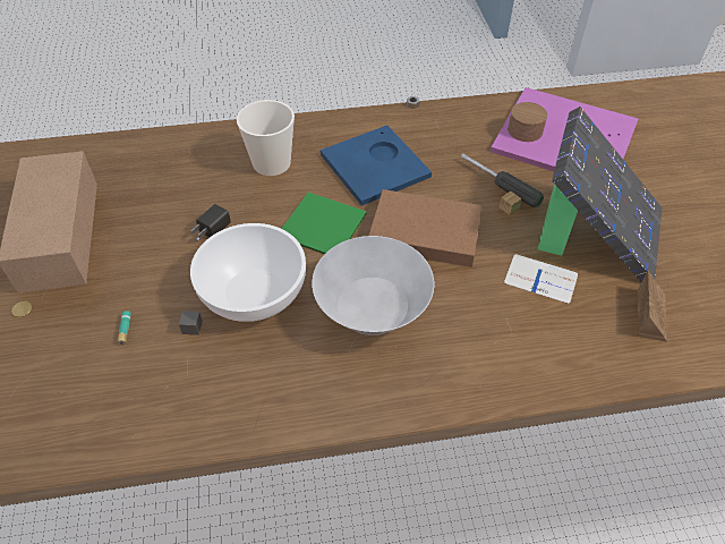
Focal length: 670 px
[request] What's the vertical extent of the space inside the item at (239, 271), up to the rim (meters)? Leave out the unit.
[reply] 0.051
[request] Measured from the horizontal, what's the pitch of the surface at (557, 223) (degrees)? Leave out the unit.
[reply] 90
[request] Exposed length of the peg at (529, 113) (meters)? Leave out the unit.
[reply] 0.034
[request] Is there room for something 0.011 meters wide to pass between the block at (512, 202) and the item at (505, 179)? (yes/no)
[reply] no
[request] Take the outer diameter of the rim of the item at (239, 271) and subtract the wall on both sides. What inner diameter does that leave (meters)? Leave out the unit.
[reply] 0.131
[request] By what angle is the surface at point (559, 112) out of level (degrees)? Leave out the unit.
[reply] 0
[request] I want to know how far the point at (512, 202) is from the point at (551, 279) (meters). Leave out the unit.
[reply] 0.129
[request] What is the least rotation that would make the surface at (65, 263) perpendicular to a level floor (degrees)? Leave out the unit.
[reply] 0
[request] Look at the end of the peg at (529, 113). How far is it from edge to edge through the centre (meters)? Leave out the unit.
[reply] 0.055
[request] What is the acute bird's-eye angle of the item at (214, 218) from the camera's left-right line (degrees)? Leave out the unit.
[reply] 56
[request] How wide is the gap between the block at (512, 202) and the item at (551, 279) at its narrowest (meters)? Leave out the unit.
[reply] 0.074
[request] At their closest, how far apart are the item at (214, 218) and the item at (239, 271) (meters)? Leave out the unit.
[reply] 0.043
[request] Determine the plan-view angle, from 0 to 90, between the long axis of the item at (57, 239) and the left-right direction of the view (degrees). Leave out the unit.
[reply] 80
